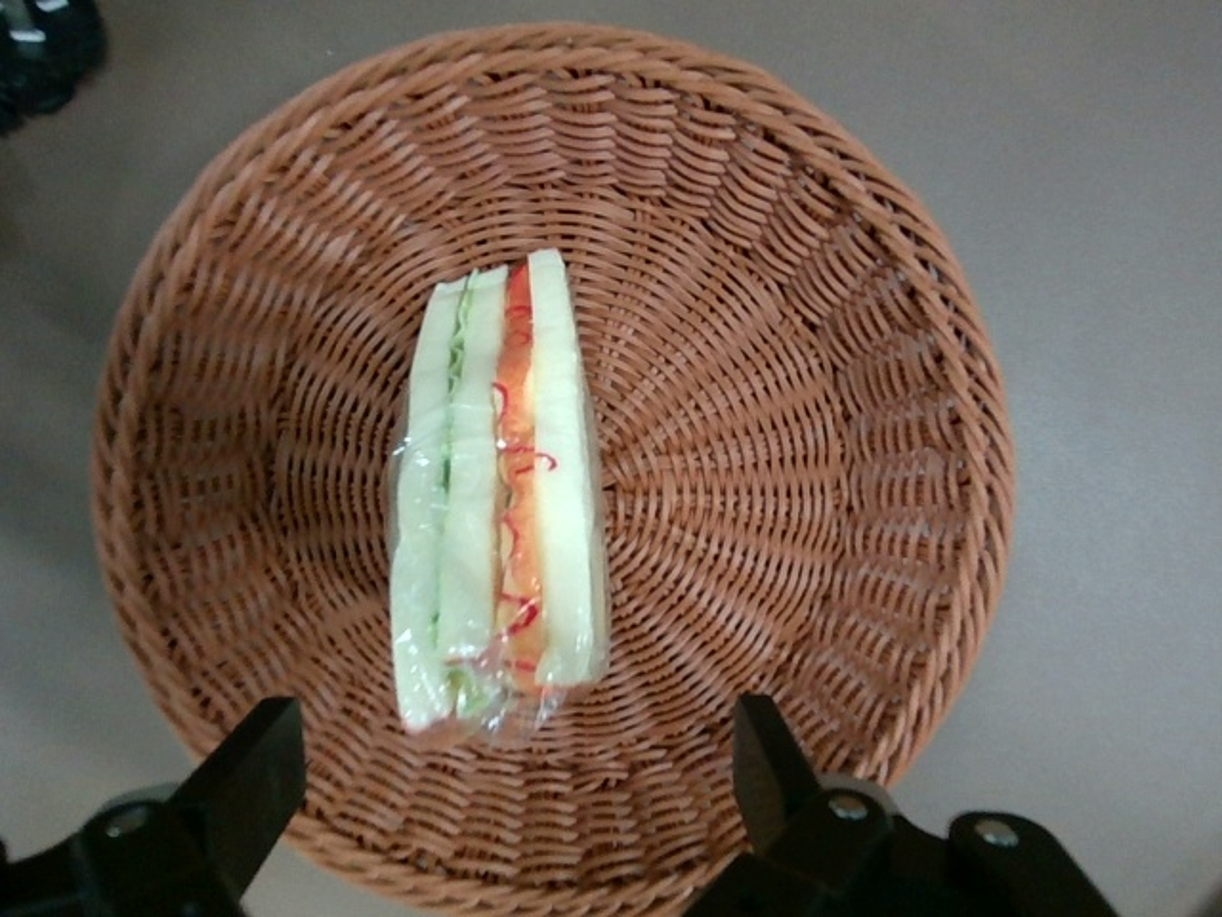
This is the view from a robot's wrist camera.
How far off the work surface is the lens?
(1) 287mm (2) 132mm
(1) 287mm

